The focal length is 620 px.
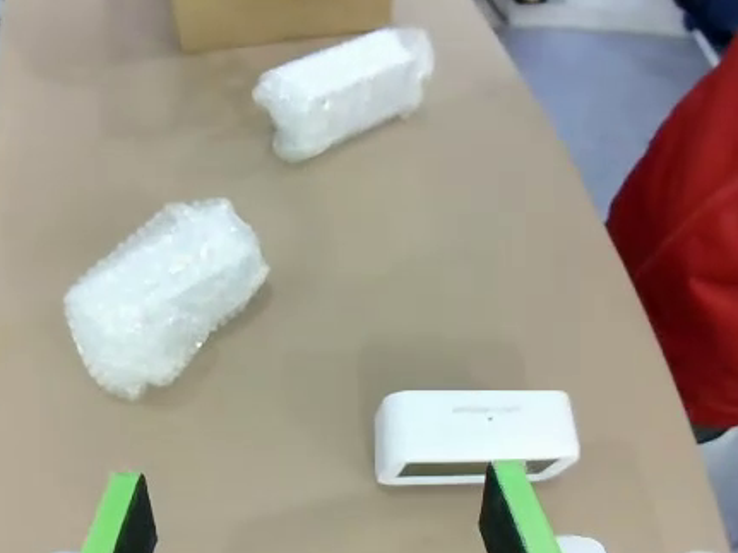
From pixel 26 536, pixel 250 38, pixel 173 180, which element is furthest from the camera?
pixel 250 38

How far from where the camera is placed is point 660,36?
2.421 metres

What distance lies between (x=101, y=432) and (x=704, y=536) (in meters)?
0.497

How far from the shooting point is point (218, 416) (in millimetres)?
443

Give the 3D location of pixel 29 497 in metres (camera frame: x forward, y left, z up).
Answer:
(0.387, 0.245, -0.161)

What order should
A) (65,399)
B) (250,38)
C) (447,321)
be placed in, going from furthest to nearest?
(250,38), (447,321), (65,399)

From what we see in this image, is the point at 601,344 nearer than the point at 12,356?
No

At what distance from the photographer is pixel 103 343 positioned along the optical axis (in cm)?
38.0

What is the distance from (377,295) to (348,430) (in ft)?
0.388

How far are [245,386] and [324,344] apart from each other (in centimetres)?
7.0

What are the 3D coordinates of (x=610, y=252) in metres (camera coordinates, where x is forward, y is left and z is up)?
(0.574, -0.235, 0.025)

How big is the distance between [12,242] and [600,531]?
1.816 ft

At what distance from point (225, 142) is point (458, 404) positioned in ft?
1.114

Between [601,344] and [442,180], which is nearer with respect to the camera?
[601,344]

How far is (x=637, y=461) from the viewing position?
470 mm

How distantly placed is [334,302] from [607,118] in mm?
1871

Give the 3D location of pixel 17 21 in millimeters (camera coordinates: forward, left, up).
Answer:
(647, 430, 328)

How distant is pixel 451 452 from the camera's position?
38.2 centimetres

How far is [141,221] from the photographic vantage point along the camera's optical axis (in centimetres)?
52.0

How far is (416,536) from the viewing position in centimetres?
41.9

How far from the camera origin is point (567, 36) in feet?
7.470

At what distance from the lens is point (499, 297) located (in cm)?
53.1
